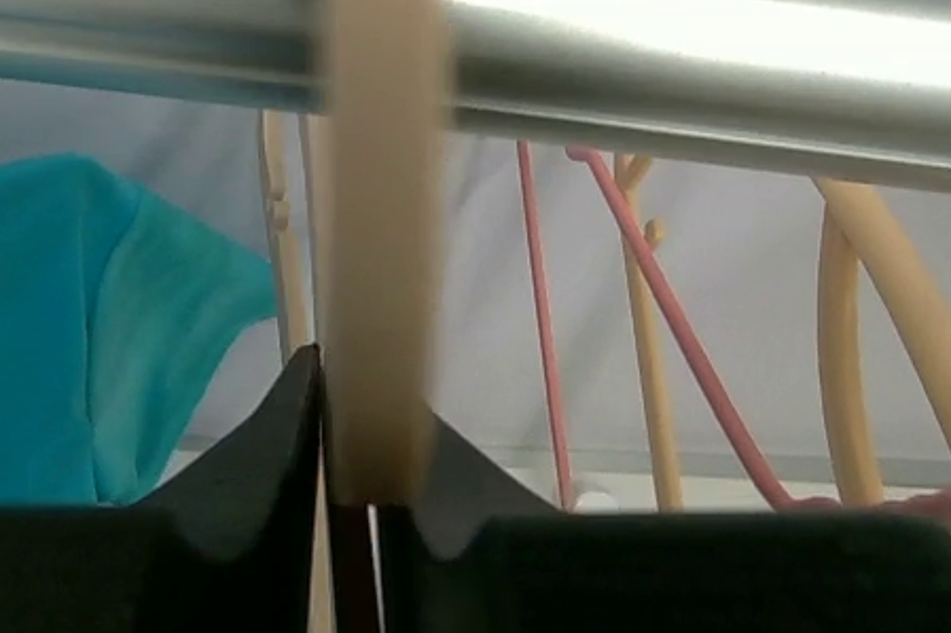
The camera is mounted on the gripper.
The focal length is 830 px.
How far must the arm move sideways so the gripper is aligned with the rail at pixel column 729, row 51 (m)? 0.045 m to the right, approximately.
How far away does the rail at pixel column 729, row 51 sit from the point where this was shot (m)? Maybe 0.094 m.
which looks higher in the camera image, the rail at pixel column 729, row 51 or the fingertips The rail at pixel column 729, row 51 is higher in the camera image.
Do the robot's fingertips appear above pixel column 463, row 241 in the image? No.
